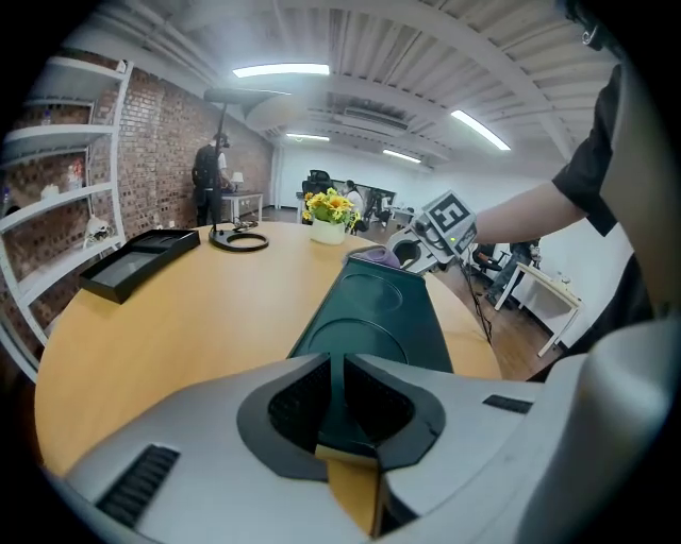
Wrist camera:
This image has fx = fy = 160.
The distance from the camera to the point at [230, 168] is 2.83 m.
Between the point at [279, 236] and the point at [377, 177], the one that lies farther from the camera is the point at [377, 177].
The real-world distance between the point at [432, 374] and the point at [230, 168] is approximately 4.39 m.
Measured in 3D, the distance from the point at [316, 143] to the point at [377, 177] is 2.28 m.
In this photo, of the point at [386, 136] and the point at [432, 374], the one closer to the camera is the point at [432, 374].
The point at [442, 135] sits 2.79 m from the camera.
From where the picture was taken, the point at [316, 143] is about 4.39 m away.
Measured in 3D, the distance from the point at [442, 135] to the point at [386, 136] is 1.39 m.
